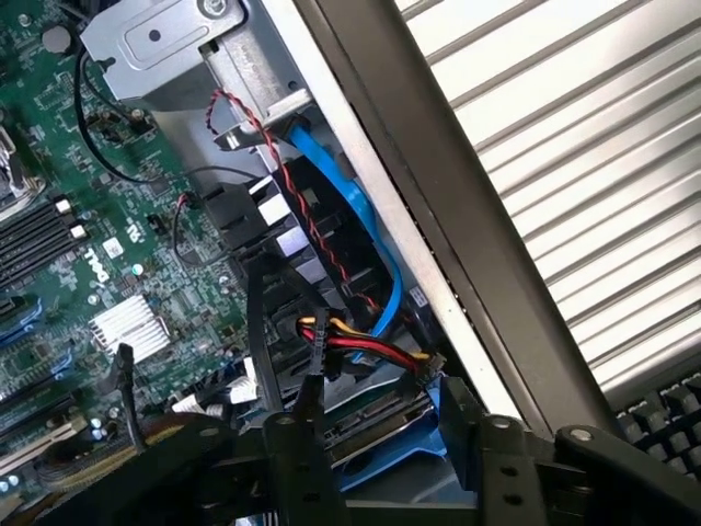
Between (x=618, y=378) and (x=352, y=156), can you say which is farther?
(x=618, y=378)

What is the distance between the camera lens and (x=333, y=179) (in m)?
0.18

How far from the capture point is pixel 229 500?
3.64 inches

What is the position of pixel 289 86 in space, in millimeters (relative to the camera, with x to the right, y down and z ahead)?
(-33, -99, 235)

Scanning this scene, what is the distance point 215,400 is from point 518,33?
0.36 meters

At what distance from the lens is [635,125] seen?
1.136 feet

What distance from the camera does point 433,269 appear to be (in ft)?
0.58

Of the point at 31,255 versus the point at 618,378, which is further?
the point at 618,378

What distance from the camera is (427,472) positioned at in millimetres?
239

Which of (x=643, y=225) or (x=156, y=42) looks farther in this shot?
(x=643, y=225)

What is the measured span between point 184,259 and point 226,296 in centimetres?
4.2

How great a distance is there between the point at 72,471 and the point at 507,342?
0.838 ft

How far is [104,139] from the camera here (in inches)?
12.49

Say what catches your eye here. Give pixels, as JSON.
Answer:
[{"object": "blue data cable", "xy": [357, 201]}]

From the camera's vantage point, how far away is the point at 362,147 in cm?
17.2

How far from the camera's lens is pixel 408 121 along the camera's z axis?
0.559 ft

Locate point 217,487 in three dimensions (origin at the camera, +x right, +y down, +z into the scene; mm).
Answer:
(-28, 46, 90)

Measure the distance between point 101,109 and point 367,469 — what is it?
30.7cm
